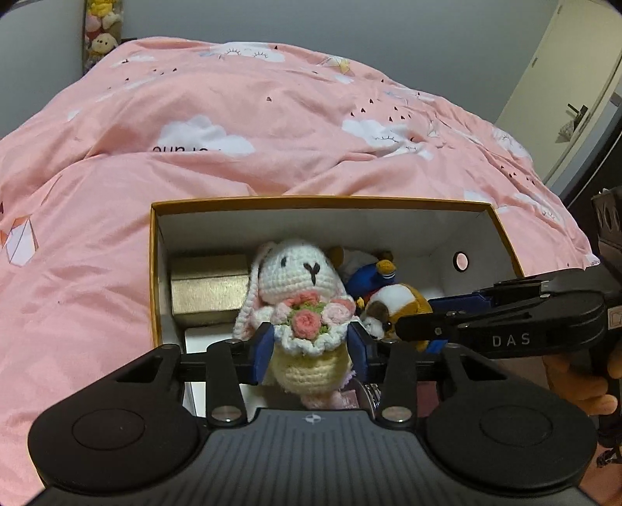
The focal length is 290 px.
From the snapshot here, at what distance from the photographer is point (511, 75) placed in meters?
1.672

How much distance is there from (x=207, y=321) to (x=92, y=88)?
658 mm

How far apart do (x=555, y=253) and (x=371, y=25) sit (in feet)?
6.143

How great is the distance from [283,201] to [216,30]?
1.928 metres

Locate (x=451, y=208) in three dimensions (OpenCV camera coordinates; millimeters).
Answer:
(126, -47, 238)

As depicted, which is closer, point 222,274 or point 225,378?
point 225,378

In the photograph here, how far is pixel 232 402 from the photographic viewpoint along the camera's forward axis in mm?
66

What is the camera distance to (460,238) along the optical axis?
293 millimetres

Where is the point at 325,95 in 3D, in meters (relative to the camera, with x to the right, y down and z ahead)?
(0.026, -0.325, 0.510)

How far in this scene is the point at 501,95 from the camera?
185.2 centimetres

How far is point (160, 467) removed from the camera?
40 mm

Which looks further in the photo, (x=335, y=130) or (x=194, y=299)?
(x=335, y=130)

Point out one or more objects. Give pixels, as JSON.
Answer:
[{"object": "upright crochet rabbit", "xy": [299, 308]}]

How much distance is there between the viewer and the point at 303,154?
0.389m

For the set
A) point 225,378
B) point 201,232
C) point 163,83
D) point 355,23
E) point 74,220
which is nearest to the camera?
point 225,378

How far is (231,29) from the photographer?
4.466ft

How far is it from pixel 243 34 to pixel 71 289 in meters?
1.935

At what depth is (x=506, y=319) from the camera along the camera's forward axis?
4.89 inches
